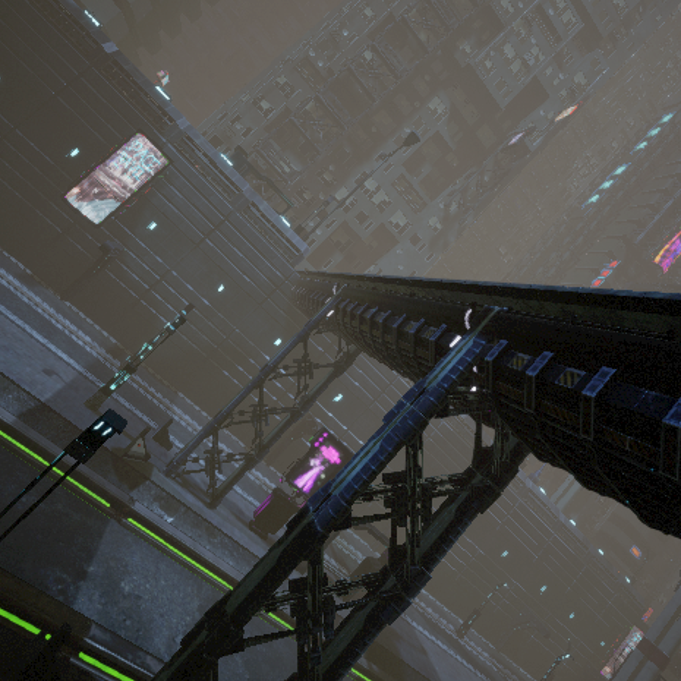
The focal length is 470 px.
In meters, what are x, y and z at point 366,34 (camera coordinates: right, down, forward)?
(2.87, -32.14, 47.59)

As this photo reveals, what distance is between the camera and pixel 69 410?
20558 millimetres

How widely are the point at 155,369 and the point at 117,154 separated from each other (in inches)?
572

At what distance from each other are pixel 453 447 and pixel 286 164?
102 ft

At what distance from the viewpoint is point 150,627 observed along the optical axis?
617 inches

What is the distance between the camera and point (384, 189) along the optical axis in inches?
1992

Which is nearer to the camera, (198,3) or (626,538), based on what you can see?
(198,3)

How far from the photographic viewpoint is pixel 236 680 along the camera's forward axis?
54.5ft

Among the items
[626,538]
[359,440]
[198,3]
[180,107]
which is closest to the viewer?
[359,440]

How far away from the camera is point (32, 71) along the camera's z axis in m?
30.1

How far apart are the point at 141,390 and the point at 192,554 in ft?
40.1

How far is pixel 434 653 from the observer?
3028 cm

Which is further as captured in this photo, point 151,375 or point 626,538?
point 626,538

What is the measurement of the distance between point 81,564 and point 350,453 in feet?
41.9

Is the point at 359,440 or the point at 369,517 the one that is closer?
the point at 369,517

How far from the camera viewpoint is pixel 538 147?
5421 cm

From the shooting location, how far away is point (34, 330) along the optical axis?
2458 cm

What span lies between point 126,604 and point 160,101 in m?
29.9

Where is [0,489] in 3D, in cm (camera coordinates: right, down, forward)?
(-1031, 453, 1581)

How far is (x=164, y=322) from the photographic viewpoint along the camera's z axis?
112ft

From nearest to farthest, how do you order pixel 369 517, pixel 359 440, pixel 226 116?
pixel 369 517
pixel 359 440
pixel 226 116

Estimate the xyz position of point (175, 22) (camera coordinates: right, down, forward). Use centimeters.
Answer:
(-1769, -3454, 5132)

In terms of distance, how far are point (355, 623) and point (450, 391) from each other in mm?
5593
